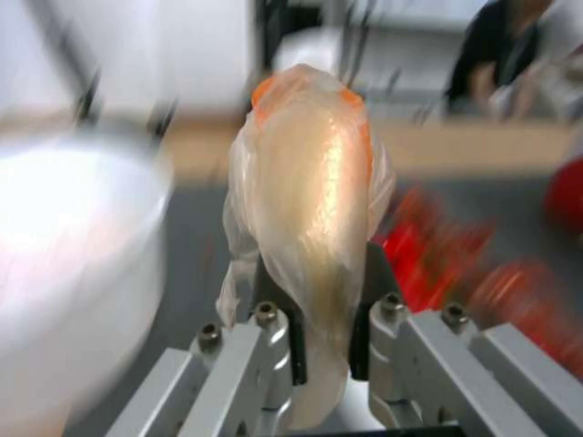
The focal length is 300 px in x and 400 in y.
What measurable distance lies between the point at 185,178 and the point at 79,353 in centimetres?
30.9

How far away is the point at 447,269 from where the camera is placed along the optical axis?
0.33 meters

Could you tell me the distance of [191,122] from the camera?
2.047ft

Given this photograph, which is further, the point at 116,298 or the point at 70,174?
the point at 70,174

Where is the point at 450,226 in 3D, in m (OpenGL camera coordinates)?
(0.241, -0.006, -0.439)

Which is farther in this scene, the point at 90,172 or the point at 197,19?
the point at 197,19

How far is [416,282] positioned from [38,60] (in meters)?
0.74

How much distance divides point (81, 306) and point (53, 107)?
61.1cm

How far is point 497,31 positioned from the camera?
5.233ft

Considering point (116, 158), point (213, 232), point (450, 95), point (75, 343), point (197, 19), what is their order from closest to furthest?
point (75, 343)
point (116, 158)
point (213, 232)
point (197, 19)
point (450, 95)

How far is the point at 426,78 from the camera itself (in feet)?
8.91

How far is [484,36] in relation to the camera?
1.63 metres

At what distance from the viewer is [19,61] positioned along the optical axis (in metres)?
0.57

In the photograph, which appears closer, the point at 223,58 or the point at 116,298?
the point at 116,298

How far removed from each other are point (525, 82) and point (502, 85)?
4.24 inches

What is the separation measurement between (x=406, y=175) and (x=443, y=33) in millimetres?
2579

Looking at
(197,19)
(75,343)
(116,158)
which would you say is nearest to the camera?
(75,343)

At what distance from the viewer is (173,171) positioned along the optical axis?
0.50m

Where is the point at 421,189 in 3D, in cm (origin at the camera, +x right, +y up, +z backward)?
(23.2, 4.3, -52.0)

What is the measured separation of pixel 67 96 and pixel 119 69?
12.0 centimetres

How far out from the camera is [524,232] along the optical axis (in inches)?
17.71

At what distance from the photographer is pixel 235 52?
0.59 m

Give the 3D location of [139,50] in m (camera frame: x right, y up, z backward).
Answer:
(-0.307, 0.261, -0.590)
